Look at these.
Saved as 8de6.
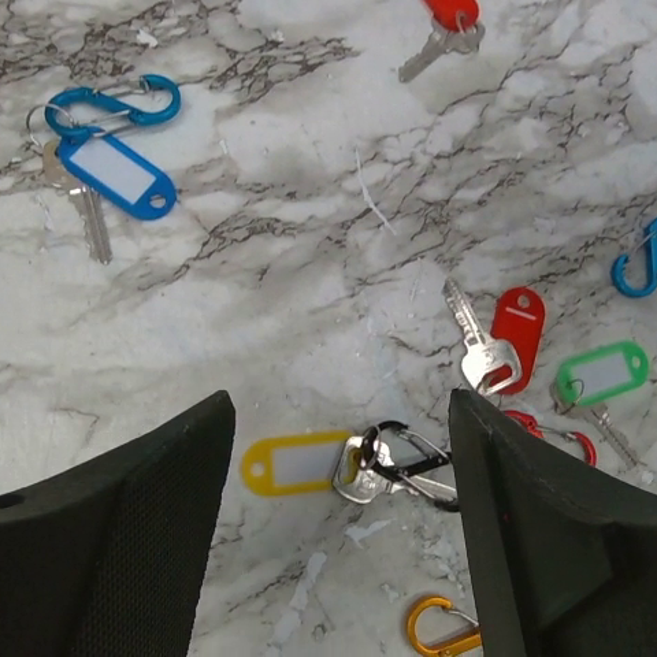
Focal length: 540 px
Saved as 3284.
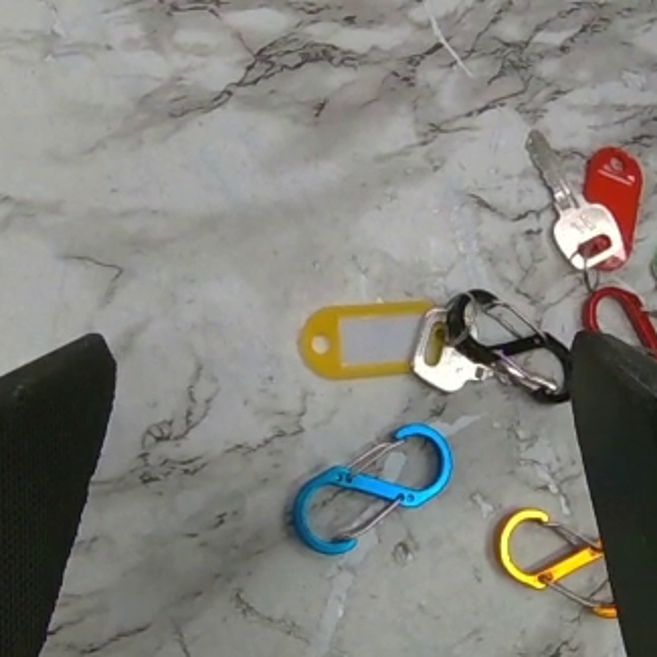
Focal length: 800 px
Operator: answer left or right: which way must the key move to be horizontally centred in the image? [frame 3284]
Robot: left
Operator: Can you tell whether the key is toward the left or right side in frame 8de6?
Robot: right
